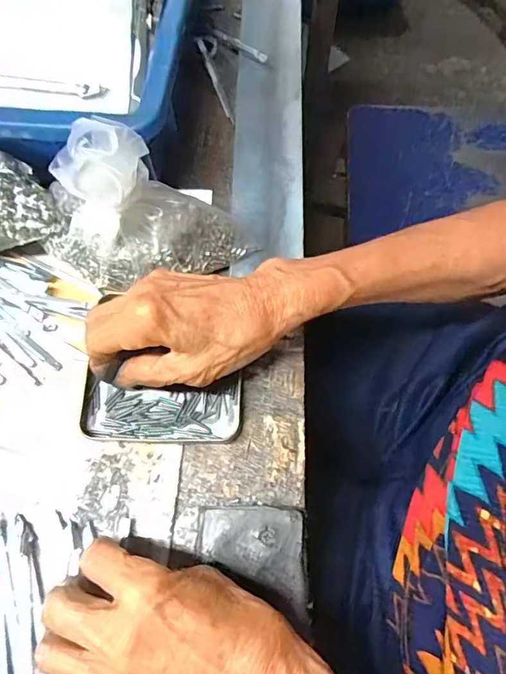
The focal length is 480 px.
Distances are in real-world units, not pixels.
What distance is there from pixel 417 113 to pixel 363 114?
121 mm

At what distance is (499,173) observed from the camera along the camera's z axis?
1.018 meters

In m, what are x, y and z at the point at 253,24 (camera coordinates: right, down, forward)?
(0.001, -0.276, 0.422)

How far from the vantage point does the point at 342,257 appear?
0.913 feet

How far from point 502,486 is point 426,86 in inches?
53.83

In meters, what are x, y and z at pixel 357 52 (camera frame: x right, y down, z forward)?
(0.296, -0.807, 1.357)

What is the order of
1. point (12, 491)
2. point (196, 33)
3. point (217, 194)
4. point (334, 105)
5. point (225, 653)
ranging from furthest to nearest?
point (334, 105), point (196, 33), point (217, 194), point (12, 491), point (225, 653)

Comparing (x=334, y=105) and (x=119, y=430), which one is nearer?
(x=119, y=430)

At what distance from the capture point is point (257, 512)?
26.4cm

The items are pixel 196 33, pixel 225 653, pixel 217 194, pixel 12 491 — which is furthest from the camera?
pixel 196 33

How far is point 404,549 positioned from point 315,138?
1.222m

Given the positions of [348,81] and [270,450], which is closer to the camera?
[270,450]

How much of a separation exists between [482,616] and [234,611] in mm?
133

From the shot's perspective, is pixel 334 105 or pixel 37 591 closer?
pixel 37 591

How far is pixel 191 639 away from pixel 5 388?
7.87 inches

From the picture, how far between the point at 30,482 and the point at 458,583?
25.0cm

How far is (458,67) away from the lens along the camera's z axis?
1.339 m

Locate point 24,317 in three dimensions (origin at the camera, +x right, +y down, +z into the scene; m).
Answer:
(-0.153, -0.013, 0.320)

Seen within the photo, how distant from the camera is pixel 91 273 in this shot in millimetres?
326

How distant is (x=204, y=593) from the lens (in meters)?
0.205

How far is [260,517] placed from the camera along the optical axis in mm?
263

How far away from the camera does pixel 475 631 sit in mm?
245

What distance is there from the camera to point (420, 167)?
1043 mm
